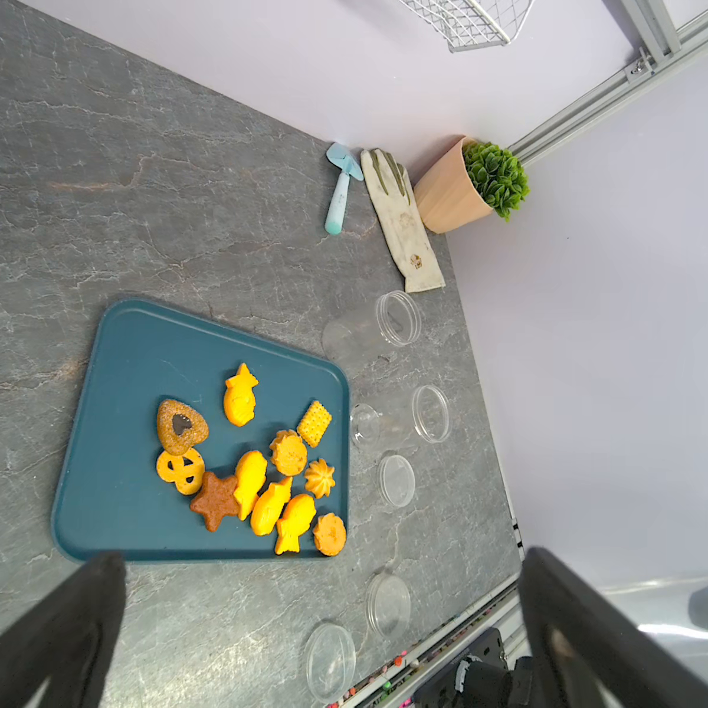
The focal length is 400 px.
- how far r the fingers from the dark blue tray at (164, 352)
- 33.8 cm
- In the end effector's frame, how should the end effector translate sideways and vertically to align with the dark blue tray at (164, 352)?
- left 14.7 cm and down 9.3 cm
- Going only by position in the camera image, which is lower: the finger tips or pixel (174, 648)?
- pixel (174, 648)
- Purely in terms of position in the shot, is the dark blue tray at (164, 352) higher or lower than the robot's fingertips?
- higher
